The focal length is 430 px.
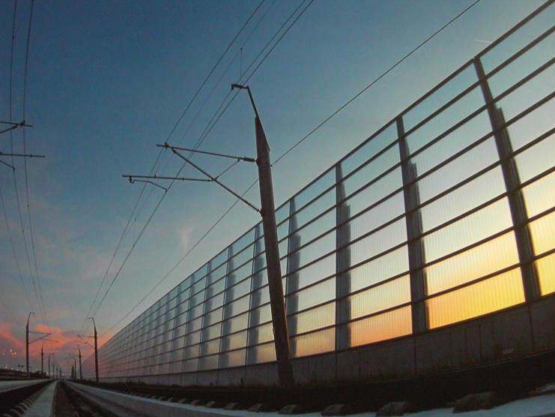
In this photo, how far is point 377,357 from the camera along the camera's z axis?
33.0 feet

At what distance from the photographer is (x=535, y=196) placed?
7448 mm

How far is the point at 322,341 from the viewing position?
12.6m

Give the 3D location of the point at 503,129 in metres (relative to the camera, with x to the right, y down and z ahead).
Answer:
(4.36, -1.52, 8.41)

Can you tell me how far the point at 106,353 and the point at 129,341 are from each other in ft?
94.2

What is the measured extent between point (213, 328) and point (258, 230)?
271 inches

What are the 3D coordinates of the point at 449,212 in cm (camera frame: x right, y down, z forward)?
(365, 9, 926)

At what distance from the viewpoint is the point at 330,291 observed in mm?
12883

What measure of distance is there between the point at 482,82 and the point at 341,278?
6.25 meters

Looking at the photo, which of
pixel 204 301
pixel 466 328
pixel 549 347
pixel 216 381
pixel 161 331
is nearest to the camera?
pixel 549 347

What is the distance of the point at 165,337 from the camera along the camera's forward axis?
35.4m

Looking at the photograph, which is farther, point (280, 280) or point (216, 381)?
point (216, 381)

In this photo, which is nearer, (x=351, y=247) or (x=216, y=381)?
(x=351, y=247)

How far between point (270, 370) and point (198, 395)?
3.36 metres

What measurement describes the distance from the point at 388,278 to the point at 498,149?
3856 millimetres

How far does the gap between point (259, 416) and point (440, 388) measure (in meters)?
2.54

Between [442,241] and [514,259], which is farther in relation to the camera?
[442,241]

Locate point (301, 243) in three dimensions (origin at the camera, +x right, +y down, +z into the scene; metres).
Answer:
(0.85, 1.26, 15.49)

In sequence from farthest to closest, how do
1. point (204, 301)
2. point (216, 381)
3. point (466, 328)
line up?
point (204, 301), point (216, 381), point (466, 328)

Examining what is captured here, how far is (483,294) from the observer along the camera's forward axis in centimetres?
793

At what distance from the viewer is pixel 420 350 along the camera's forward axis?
8.91 metres

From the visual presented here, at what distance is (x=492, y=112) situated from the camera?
8752 mm

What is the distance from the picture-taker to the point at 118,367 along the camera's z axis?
2307 inches
